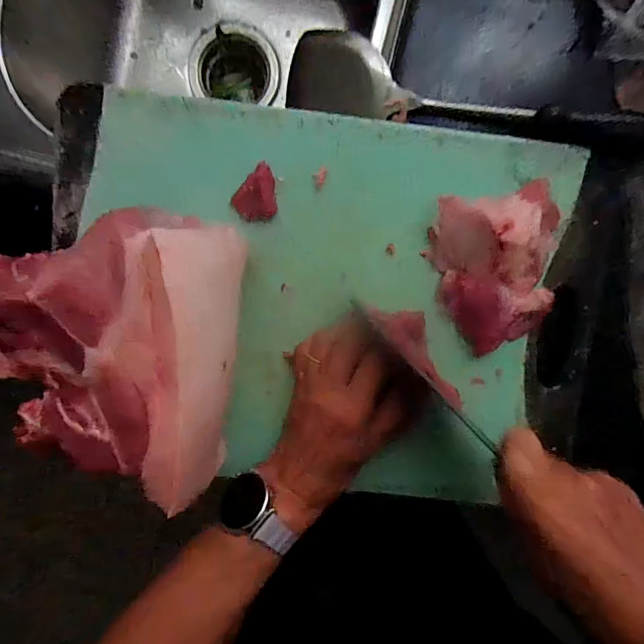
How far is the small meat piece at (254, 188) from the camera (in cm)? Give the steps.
Opposite edges: (262, 161), (261, 222)
Actual span ≈ 4.7 cm
Span in the image = √((262 − 261)² + (222 − 161)²) = 61 px
Focal length ≈ 430 px
Distance from the camera = focal length × actual span / span in the image = 430 × 4.7 / 61 = 33.1 cm
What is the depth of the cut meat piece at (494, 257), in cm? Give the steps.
Opposite edges: (482, 197), (482, 357)
Actual span ≈ 12.2 cm
Span in the image = 357 − 197 = 160 px
Distance from the camera = focal length × actual span / span in the image = 430 × 12.2 / 160 = 32.8 cm
